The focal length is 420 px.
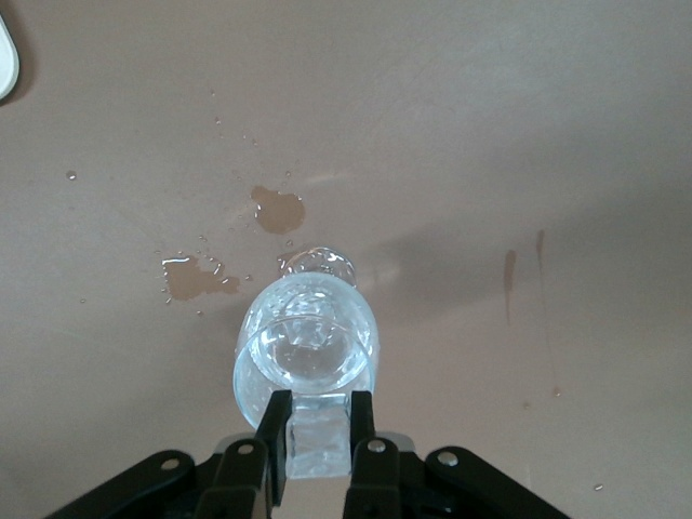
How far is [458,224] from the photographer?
37.5 centimetres

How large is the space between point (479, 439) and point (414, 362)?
106mm

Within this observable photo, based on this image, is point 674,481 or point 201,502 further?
point 674,481

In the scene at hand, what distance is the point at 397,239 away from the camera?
37.6cm

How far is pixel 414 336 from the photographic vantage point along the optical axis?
392 millimetres

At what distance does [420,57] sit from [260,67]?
135 millimetres

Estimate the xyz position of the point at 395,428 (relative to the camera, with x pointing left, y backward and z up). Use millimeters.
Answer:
(-46, -408, -164)

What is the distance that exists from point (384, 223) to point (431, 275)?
65 mm

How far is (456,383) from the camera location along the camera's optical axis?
15.79 inches

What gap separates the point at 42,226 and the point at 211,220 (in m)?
0.15

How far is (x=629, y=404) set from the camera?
410 mm

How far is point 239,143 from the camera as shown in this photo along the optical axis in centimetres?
35.9

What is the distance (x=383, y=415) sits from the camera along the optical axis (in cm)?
40.5

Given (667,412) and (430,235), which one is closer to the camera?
(430,235)

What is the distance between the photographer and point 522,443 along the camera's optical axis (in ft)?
1.36

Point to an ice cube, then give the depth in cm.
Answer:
(319, 446), 14.0 cm

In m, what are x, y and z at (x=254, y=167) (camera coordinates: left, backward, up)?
(0.081, -0.362, 0.082)

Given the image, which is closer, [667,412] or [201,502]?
[201,502]
